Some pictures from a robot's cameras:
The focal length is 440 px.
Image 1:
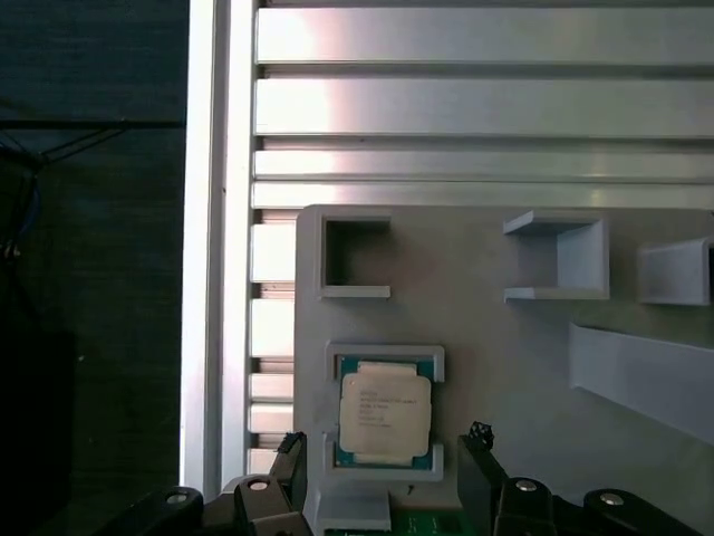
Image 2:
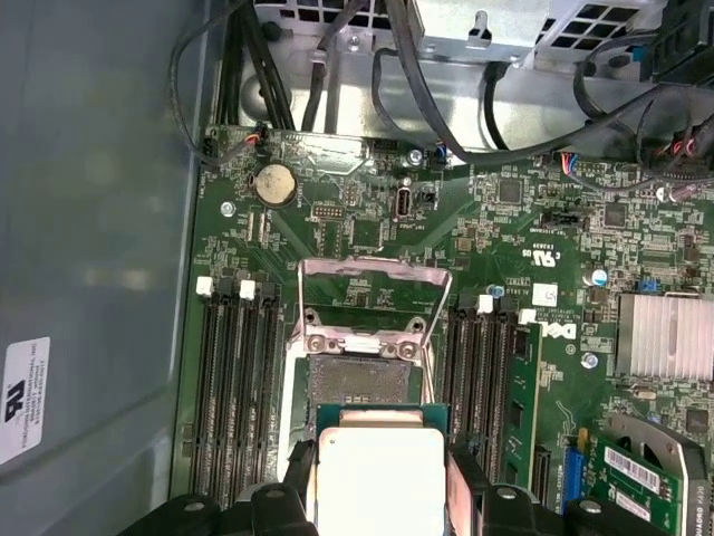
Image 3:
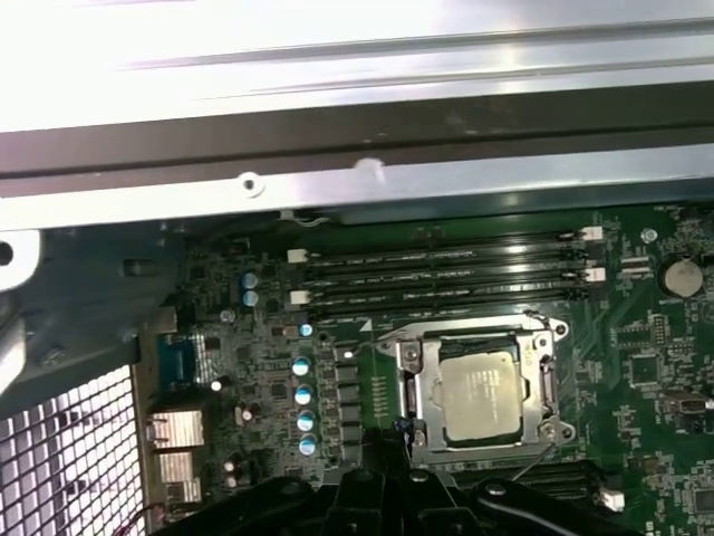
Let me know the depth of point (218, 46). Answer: 248 millimetres
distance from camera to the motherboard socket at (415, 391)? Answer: 231 millimetres
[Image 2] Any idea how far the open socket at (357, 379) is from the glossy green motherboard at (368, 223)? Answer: 80 millimetres
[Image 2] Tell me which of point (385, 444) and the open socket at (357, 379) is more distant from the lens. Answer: The open socket at (357, 379)
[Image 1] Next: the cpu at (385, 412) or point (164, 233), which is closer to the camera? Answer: The cpu at (385, 412)
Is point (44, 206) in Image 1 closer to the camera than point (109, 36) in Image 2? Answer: No
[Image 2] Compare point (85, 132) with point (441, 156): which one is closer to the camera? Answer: Point (85, 132)
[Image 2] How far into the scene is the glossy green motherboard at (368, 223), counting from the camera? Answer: 231 millimetres
